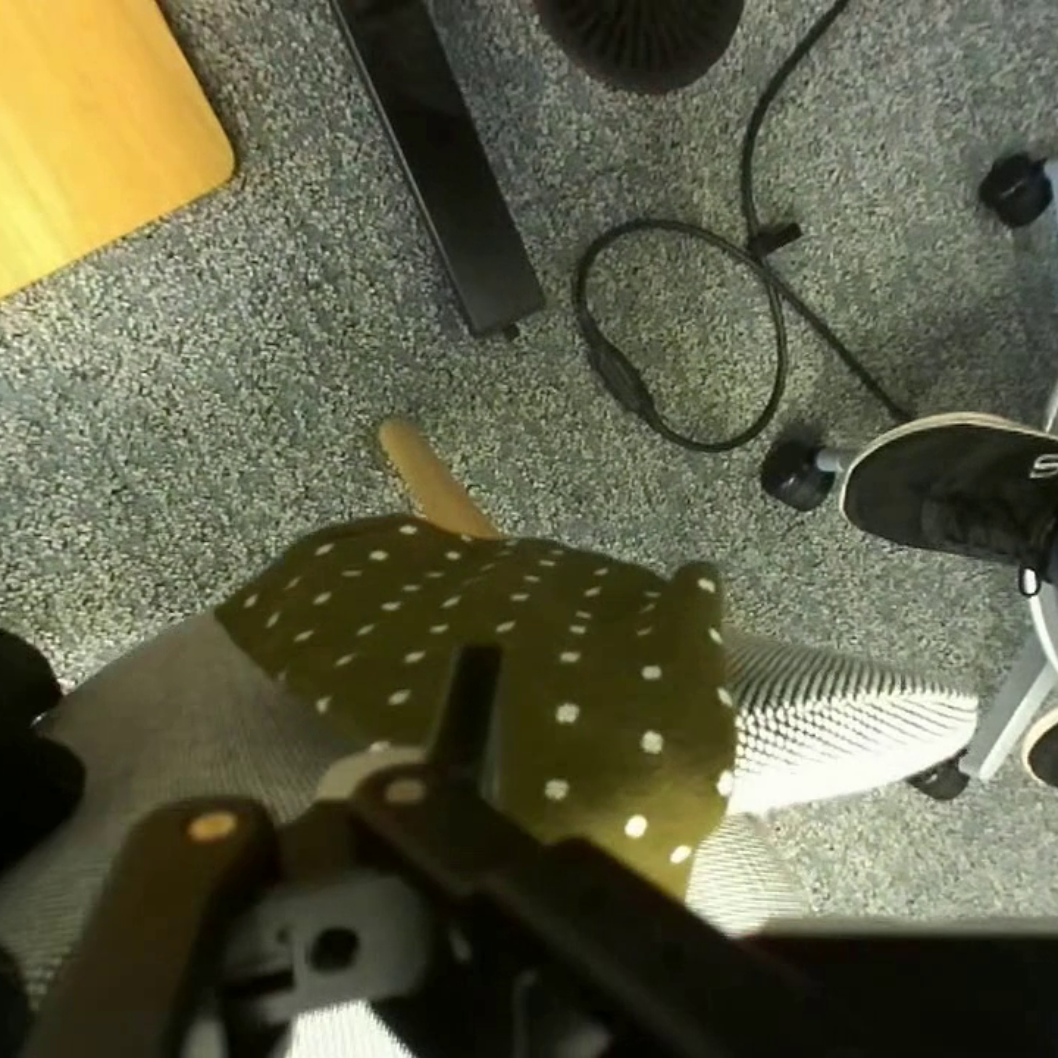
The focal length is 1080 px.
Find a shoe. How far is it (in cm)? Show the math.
Pixel: (966, 487)
Endpoints: (1022, 569), (1040, 431)
Size in pixels = √((1040 − 1022)² + (569 − 431)²) = 139 px
Physical size ≈ 11.9 cm
Distance = focal length × physical size ÷ size in pixels = 1080 × 11.9 ÷ 139 = 92.5 cm
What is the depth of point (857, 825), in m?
1.238
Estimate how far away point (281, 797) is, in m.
0.199
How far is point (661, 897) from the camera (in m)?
0.091
